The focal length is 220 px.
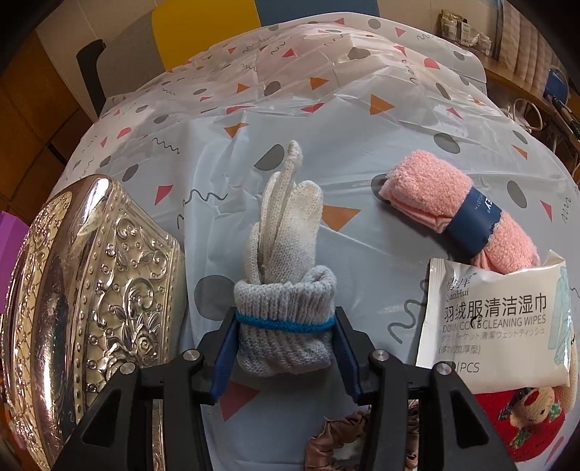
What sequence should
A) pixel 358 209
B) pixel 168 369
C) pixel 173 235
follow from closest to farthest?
pixel 168 369, pixel 358 209, pixel 173 235

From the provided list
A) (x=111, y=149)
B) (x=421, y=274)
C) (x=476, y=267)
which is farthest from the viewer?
(x=111, y=149)

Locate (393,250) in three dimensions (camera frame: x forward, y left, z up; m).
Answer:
(0.131, -0.070, 0.002)

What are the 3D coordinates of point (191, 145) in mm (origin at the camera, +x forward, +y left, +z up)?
(202, 99, 114)

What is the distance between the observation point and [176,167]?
0.673ft

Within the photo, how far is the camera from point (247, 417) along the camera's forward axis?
0.103 metres

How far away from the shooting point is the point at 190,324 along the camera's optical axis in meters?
0.128

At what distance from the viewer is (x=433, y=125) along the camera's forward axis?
0.169 m

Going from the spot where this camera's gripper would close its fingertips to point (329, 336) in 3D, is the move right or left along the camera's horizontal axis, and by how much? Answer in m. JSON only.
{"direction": "right", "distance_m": 0.021}

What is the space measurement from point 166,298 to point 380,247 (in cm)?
13.4

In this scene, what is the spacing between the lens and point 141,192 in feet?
0.687

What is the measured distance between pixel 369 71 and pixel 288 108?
0.356 ft

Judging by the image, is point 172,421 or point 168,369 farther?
point 168,369

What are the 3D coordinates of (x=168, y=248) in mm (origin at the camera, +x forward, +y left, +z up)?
(123, 71, 3)

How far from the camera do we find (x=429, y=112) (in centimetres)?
17.2

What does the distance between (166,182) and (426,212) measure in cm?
23.6

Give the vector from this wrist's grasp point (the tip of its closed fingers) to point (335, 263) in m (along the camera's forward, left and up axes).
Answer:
(0.007, -0.030, 0.030)

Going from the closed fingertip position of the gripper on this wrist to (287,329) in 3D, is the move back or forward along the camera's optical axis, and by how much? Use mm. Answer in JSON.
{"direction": "back", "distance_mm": 34}

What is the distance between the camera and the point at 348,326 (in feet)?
0.313

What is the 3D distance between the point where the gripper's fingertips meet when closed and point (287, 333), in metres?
0.032

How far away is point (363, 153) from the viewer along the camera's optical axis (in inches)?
6.59

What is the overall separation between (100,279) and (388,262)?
15.4 centimetres

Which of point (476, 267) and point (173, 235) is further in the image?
point (173, 235)

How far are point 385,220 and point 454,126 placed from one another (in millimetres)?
175

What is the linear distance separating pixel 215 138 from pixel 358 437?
10.78 inches

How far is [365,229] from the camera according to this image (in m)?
0.141
